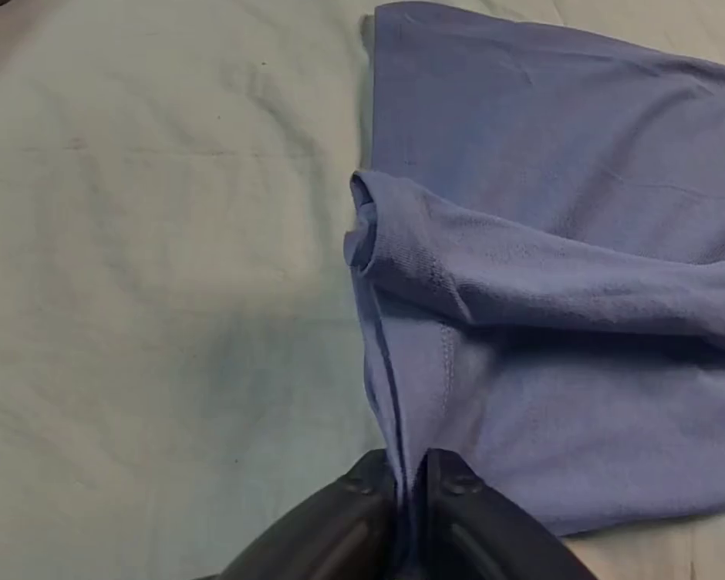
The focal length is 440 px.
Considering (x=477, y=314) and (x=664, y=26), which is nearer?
(x=477, y=314)

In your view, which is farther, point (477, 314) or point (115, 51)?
point (115, 51)

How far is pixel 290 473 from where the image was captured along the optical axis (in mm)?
153

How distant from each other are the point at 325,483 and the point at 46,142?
27.1cm

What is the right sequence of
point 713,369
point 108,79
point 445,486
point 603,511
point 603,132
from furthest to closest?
point 108,79
point 603,132
point 713,369
point 603,511
point 445,486

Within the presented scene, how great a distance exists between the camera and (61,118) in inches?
9.58

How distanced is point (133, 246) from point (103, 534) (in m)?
0.131

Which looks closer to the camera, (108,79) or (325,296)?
(325,296)

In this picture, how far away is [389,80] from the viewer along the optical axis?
9.47 inches

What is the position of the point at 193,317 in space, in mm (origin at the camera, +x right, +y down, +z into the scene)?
(-73, 12, 181)

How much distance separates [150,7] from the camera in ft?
0.992

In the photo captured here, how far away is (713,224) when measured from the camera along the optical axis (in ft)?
0.620

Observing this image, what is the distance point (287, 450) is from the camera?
0.516 feet

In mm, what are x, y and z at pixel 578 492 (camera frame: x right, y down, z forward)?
(79, 79, 141)

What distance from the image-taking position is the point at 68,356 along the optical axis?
0.571ft

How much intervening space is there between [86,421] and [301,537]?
141 mm

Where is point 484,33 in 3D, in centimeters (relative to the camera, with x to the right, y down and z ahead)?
(8.0, -17.8, 25.9)

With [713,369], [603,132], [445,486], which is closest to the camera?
[445,486]

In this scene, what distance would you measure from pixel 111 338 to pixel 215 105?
5.68 inches

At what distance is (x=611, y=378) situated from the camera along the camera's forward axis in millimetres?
161

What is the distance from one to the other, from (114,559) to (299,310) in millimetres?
132

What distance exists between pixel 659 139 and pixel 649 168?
3.1cm

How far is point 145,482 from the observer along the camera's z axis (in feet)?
0.499
